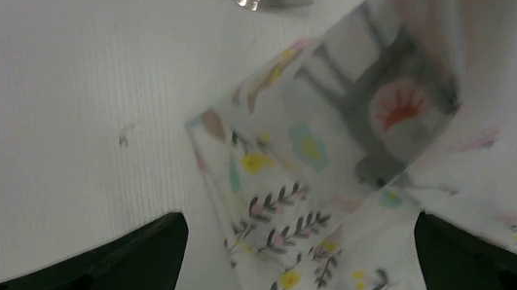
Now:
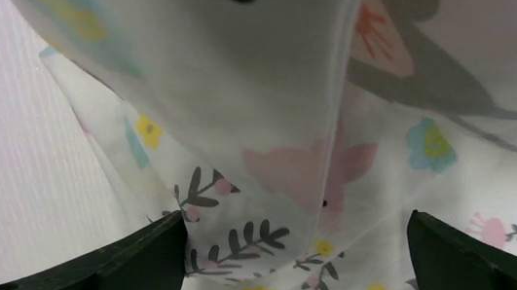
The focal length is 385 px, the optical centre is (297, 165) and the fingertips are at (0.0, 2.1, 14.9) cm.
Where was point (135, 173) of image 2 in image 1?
[230, 195]
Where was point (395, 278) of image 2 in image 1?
[369, 268]
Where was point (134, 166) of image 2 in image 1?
[230, 191]
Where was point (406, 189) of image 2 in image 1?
[376, 216]
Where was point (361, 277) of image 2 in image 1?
[350, 266]
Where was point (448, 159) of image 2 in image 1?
[397, 203]
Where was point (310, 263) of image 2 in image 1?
[320, 257]
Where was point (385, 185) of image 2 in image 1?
[365, 213]
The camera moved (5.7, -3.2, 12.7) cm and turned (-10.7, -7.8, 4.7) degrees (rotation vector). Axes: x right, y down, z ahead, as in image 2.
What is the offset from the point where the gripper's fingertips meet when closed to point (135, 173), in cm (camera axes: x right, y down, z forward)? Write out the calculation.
In image 1: (230, 195)
Lens distortion: small
With the camera's turn undone = (230, 195) rotated by (10.7, 7.8, -4.7) degrees = (283, 126)
Disparity in x = 283 − 135 = 148 px
Pixels from centre = 283 − 297 = -14 px
Depth = (focal length × move right − pixels from centre × move ahead) ÷ disparity = (385 × 5.7 − (-14) × 12.7) ÷ 148 = (2194.5 − (-177.8)) ÷ 148 = 2372.3 ÷ 148 = 16.0 cm
Right of the camera = (x − centre x) × depth ÷ focal length = (135 − 297) × 16.0 ÷ 385 = -6.7 cm
Down from the camera = (y − centre y) × depth ÷ focal length = (173 − 165) × 16.0 ÷ 385 = 0.3 cm
From the fingertips = (right, down, depth) − fingertips = (-6.7, 0.3, 16.0) − (0.0, 2.1, 14.9) = (-6.7, -1.8, 1.1) cm
Between the fingers? no
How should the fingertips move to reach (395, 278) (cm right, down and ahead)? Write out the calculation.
In image 1: (369, 268)
Lens distortion: small
With the camera's turn undone = (369, 268) rotated by (10.7, 7.8, -4.7) degrees = (427, 188)
Disparity in y = 188 − 278 = -90 px
Pixels from centre = 188 − 165 = 23 px
Depth = (focal length × move down − pixels from centre × move ahead) ÷ disparity = (385 × (-3.2) − 23 × 12.7) ÷ (-90) = (-1232 − 292.1) ÷ (-90) = -1524.1 ÷ (-90) = 16.9 cm
Right of the camera = (x − centre x) × depth ÷ focal length = (395 − 297) × 16.9 ÷ 385 = 4.3 cm
Down from the camera = (y − centre y) × depth ÷ focal length = (278 − 165) × 16.9 ÷ 385 = 5.0 cm
From the fingertips = (right, down, depth) − fingertips = (4.3, 5.0, 16.9) − (0.0, 2.1, 14.9) = (4.3, 2.9, 2.0) cm
Between the fingers? no
